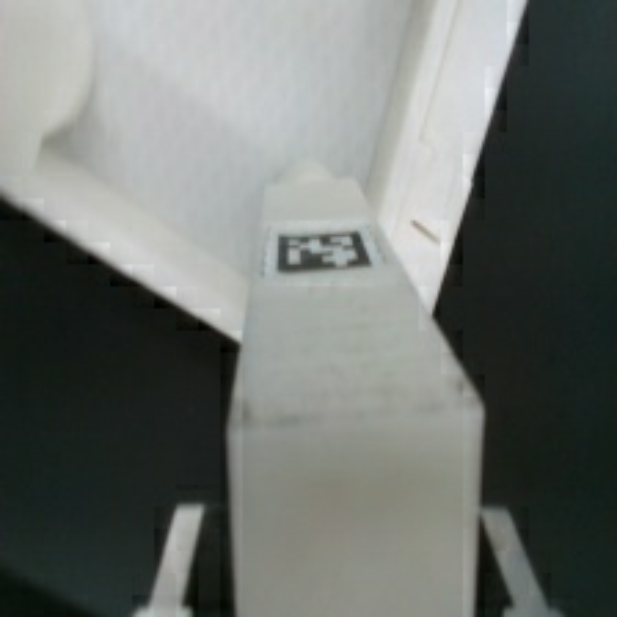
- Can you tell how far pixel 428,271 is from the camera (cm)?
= 15.5
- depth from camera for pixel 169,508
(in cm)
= 19.4
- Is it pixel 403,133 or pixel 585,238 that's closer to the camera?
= pixel 403,133
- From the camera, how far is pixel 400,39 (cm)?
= 16.6
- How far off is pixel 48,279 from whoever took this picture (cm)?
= 17.2
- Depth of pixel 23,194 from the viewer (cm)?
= 13.8
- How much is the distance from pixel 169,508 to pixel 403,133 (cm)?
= 13.4
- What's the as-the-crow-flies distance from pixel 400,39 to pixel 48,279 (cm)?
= 14.7
